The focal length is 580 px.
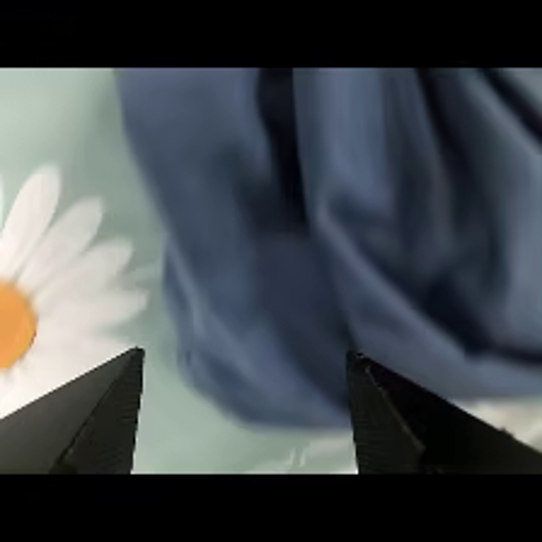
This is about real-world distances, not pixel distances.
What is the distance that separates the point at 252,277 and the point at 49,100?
4.14 inches

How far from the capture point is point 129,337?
0.236m

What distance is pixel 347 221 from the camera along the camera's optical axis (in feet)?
0.848

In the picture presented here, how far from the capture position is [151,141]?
220 mm

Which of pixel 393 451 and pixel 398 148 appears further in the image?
pixel 398 148

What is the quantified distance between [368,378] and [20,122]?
0.157 metres

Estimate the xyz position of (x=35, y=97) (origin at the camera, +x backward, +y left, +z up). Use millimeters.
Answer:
(-201, 75, 63)

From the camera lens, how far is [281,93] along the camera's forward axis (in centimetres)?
23.1

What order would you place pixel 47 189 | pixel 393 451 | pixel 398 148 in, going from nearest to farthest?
pixel 393 451
pixel 47 189
pixel 398 148

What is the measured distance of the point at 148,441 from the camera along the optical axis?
0.829ft

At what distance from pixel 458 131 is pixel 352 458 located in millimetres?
169

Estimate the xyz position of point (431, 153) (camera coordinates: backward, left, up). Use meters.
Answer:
(-0.265, -0.082, 0.058)

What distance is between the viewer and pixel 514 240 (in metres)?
0.296

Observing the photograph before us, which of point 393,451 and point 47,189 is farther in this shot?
point 47,189

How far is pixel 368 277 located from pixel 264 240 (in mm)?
57

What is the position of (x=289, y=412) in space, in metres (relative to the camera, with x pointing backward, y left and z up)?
(-0.276, -0.017, -0.063)

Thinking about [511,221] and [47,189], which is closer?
[47,189]

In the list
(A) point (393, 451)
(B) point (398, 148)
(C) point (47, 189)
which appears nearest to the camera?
(A) point (393, 451)

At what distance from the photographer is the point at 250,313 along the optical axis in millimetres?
254

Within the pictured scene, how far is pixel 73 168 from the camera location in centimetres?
21.1

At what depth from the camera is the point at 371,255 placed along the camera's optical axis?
269 mm

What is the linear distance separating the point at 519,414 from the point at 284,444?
0.500ft
